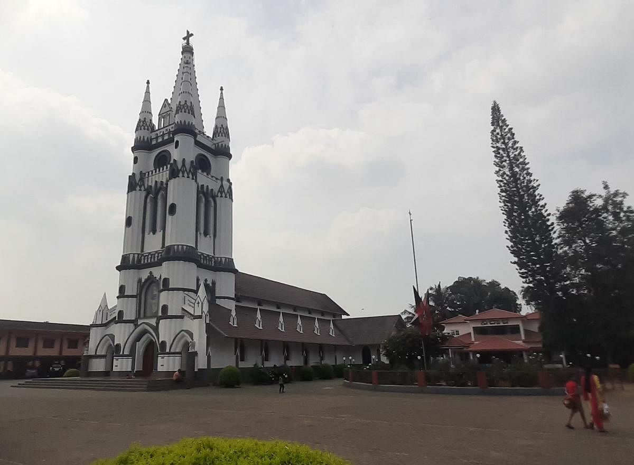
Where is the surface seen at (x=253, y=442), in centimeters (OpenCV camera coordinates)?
(-70, 233, 471)

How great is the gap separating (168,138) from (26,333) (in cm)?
2312

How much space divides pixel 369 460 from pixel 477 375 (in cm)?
1371

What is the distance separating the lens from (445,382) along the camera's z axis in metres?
20.6

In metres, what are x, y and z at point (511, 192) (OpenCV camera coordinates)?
(15.65, -3.21, 34.16)

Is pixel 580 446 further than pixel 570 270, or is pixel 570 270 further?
pixel 570 270

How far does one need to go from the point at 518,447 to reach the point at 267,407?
32.4 feet

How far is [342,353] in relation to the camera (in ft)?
148

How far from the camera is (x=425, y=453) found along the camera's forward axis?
8.39 m

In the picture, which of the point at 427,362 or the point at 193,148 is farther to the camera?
the point at 193,148

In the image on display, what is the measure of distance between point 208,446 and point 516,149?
118 ft

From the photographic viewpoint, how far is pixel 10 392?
24.5m

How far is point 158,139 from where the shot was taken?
126 ft

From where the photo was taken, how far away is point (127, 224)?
36156mm

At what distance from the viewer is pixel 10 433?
11.2 metres

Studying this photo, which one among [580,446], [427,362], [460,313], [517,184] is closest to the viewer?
[580,446]

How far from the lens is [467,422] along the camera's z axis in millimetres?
11742

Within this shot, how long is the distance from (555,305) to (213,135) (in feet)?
108

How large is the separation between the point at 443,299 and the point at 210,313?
47333 mm

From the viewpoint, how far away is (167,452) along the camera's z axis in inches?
176

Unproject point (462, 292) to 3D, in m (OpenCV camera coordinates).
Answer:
(23.46, 9.70, 68.56)

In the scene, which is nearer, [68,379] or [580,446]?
[580,446]

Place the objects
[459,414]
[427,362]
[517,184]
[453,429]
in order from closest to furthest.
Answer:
[453,429]
[459,414]
[427,362]
[517,184]
